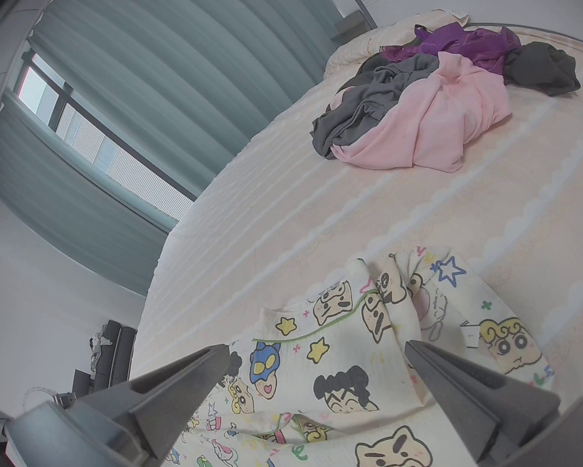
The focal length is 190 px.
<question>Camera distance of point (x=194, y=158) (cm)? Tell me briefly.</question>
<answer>Maybe 138.9 cm.</answer>
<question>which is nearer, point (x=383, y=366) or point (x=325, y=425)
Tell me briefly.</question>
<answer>point (x=383, y=366)</answer>
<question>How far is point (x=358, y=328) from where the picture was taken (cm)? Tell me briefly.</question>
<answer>About 12.5 cm.</answer>
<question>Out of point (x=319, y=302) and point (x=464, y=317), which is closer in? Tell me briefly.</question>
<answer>Point (x=464, y=317).</answer>
